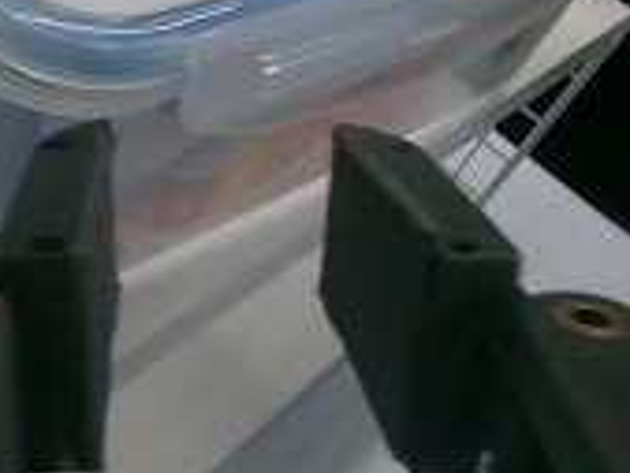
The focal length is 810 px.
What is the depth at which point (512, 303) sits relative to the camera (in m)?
0.090

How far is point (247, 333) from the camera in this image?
0.397 meters

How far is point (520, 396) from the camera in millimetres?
84

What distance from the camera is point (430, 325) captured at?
0.299 feet

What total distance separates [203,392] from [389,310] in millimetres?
281

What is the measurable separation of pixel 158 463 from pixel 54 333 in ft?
0.895

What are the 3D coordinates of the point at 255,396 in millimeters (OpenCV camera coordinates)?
(-29, 74, 376)

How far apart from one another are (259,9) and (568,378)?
0.096 meters

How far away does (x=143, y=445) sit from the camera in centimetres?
33.9

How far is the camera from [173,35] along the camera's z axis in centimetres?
13.7

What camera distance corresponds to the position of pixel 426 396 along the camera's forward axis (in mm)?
95

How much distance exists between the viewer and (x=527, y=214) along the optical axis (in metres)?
0.568

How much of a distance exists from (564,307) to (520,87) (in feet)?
0.654

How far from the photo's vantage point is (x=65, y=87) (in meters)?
0.131

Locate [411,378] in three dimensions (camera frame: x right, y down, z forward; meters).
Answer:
(0.010, 0.016, 0.094)

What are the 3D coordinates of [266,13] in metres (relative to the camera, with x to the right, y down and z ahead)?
(-0.009, -0.041, 0.149)
